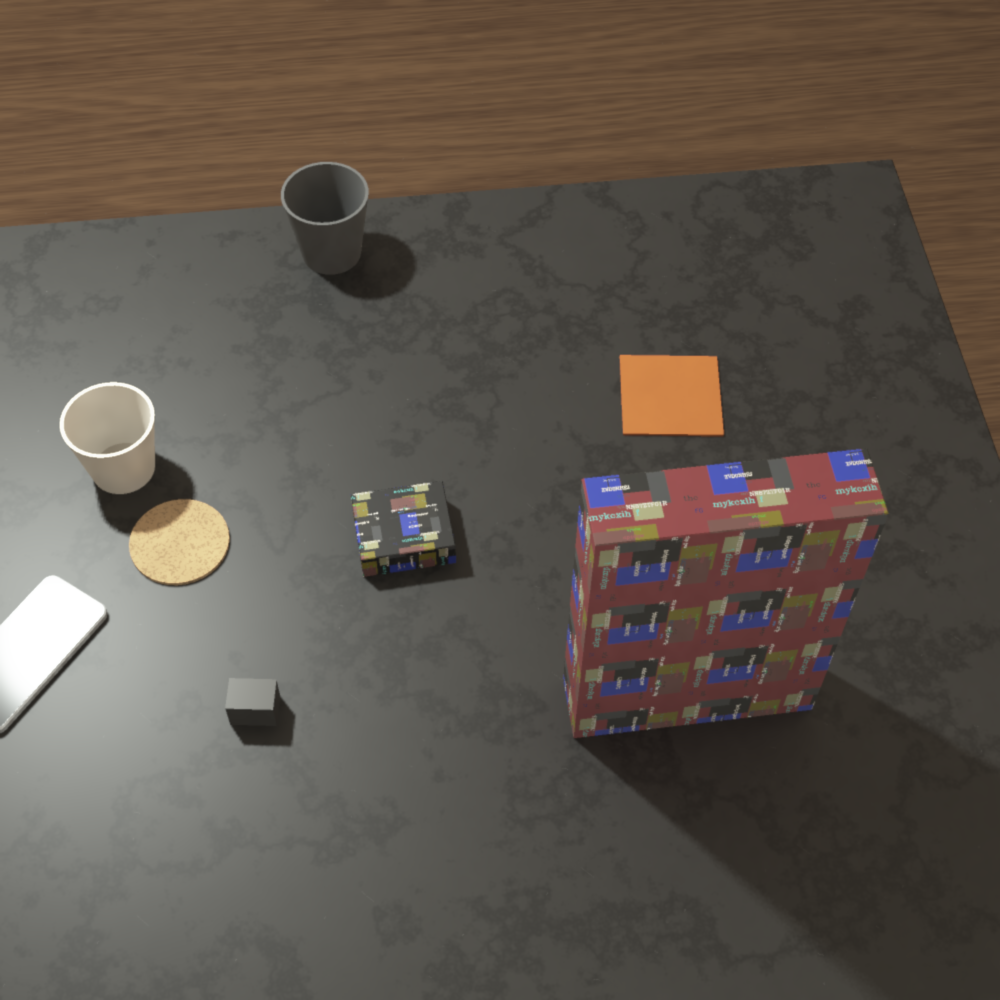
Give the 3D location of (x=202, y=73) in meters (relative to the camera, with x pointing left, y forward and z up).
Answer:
(0.513, 2.695, 0.736)

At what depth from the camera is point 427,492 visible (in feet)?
4.621

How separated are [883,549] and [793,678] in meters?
0.208

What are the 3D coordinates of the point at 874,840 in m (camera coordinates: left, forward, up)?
(-0.302, 1.260, -0.275)

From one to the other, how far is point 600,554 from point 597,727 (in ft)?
0.904

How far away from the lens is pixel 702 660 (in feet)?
4.001

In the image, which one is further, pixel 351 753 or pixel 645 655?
pixel 351 753

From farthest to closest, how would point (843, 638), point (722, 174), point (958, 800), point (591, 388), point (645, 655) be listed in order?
point (722, 174), point (591, 388), point (843, 638), point (958, 800), point (645, 655)

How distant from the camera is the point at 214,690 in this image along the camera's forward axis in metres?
1.329

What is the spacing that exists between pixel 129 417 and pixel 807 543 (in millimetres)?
667

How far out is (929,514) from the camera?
1436 millimetres

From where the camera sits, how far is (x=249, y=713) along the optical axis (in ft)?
4.242

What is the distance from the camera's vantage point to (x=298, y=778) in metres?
1.285

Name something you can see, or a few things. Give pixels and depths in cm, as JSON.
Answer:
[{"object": "block", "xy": [252, 702], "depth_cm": 128.9}, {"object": "cup", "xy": [110, 431], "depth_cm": 145.3}]

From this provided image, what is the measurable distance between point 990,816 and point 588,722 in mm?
335

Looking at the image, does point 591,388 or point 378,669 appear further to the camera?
point 591,388

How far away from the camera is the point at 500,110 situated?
2.651 metres

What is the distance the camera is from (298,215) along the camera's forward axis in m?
1.581
